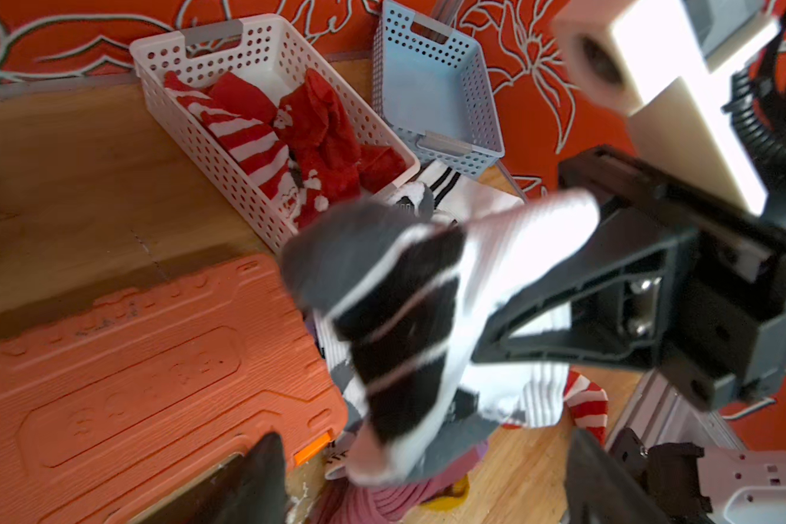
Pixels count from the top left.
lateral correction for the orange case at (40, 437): left
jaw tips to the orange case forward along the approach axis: 12.0 cm
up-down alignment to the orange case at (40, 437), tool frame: 15.7 cm down
